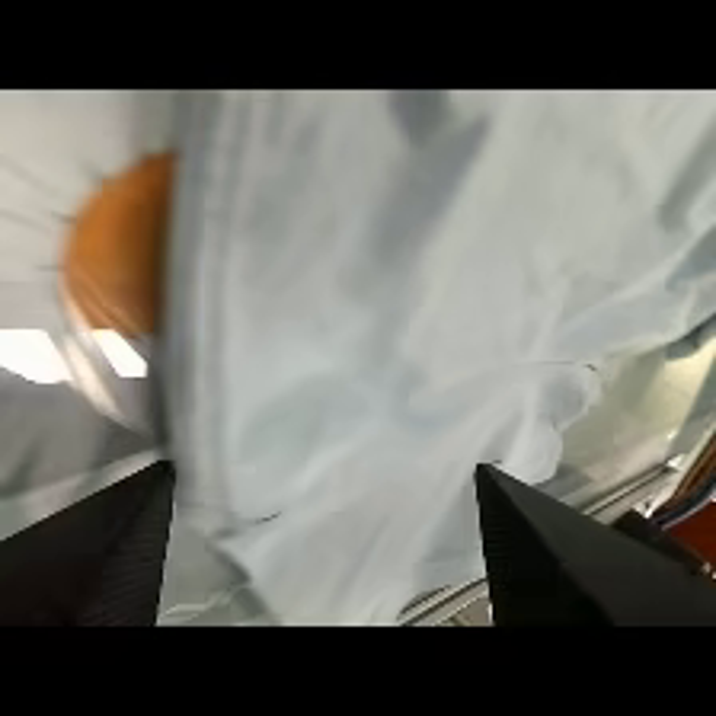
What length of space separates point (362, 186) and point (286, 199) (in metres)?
0.023

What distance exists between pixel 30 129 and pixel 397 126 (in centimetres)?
8.5

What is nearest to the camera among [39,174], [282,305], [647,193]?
[39,174]

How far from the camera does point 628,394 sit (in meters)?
0.427

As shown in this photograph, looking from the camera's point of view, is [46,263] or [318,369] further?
[318,369]

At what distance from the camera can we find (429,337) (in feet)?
0.776

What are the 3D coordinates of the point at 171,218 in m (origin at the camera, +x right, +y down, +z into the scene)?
(-0.030, -0.028, 0.144)

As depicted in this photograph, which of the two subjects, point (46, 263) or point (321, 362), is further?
point (321, 362)

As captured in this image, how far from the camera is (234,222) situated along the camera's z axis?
0.156 meters

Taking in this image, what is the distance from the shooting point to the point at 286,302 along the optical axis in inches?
7.10

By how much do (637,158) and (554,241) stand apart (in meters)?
0.045

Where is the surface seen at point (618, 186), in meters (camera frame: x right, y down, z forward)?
(0.100, -0.065, 0.270)

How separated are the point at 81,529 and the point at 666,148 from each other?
261mm

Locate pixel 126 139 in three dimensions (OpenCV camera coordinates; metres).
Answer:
(-0.035, -0.039, 0.129)

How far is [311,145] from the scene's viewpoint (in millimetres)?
158

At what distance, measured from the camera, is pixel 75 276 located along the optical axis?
13.7cm

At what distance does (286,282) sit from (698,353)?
39.3 cm

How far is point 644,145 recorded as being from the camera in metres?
0.267

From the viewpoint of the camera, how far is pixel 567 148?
0.758 ft

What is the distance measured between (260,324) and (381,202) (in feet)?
0.136

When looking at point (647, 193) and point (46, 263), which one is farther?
point (647, 193)

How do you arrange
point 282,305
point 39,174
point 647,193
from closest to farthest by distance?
point 39,174, point 282,305, point 647,193

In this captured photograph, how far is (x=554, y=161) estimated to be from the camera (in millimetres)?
230
